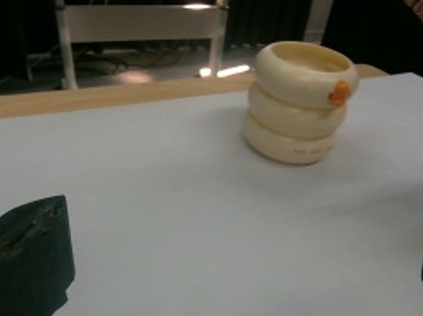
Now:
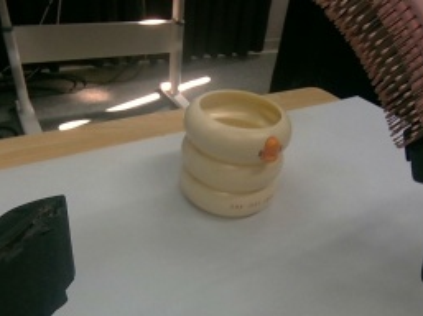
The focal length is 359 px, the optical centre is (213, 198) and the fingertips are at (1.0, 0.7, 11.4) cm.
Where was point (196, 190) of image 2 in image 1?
[260, 135]
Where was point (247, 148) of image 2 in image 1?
[318, 90]
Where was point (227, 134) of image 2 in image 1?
[299, 76]
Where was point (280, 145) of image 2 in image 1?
[349, 90]
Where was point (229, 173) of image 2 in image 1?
[295, 117]
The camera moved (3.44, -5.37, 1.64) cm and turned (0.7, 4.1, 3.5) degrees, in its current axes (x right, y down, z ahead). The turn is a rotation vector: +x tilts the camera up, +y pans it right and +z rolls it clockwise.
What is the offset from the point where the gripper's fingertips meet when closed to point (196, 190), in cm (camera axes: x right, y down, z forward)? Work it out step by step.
Match in image 1: (260, 135)
Lens distortion: small
With the camera's turn undone = (260, 135) rotated by (-0.7, -4.1, -3.5) degrees = (230, 138)
Shift in y = 138 - 190 = -52 px
Pixels from centre = 138 - 198 = -60 px
Depth = (focal length * move down - pixels from centre * move ahead) / shift = (359 * (-5.37) - (-60) * 1.64) / (-52) = (-1927.83 - (-98.4)) / (-52) = -1829.43 / (-52) = 35.2 cm
Right of the camera = (x - centre x) * depth / focal length = (196 - 213) * 35.2 / 359 = -1.7 cm
Down from the camera = (y - centre y) * depth / focal length = (190 - 198) * 35.2 / 359 = -0.8 cm
Offset = (right, down, depth) - fingertips = (-1.7, -0.8, 35.2) - (1.0, 0.7, 11.4) = (-2.7, -1.5, 23.8) cm
Is that point where the fingertips would close? no
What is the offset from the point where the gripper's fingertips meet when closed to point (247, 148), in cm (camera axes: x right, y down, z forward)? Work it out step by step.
Match in image 1: (318, 90)
Lens distortion: small
With the camera's turn undone = (318, 90) rotated by (-0.7, -4.1, -3.5) degrees = (284, 91)
Shift in y = 91 - 148 = -57 px
Pixels from centre = 91 - 198 = -107 px
Depth = (focal length * move down - pixels from centre * move ahead) / shift = (359 * (-5.37) - (-107) * 1.64) / (-57) = (-1927.83 - (-175.48)) / (-57) = -1752.35 / (-57) = 30.7 cm
Right of the camera = (x - centre x) * depth / focal length = (247 - 213) * 30.7 / 359 = 2.9 cm
Down from the camera = (y - centre y) * depth / focal length = (148 - 198) * 30.7 / 359 = -4.3 cm
Offset = (right, down, depth) - fingertips = (2.9, -4.3, 30.7) - (1.0, 0.7, 11.4) = (1.9, -5.0, 19.3) cm
Is that point where the fingertips would close? no
